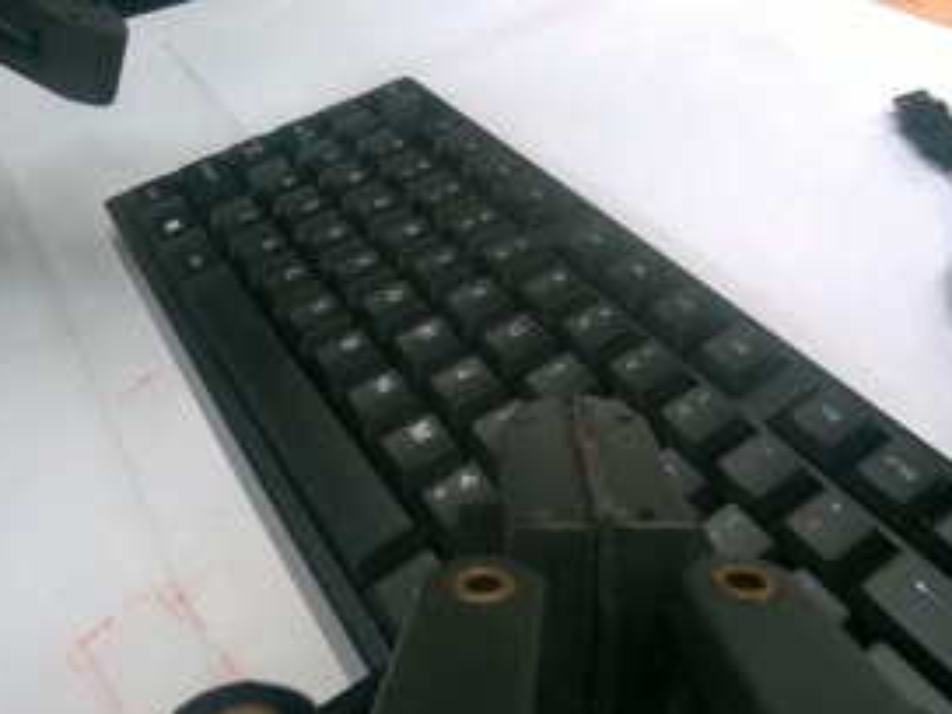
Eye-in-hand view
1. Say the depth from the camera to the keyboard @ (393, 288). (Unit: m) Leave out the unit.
0.213
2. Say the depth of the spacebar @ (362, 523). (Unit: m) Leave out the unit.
0.166
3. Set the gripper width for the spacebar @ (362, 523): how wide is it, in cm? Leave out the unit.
1.8
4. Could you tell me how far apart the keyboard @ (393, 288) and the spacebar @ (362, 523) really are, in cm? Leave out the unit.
7.6
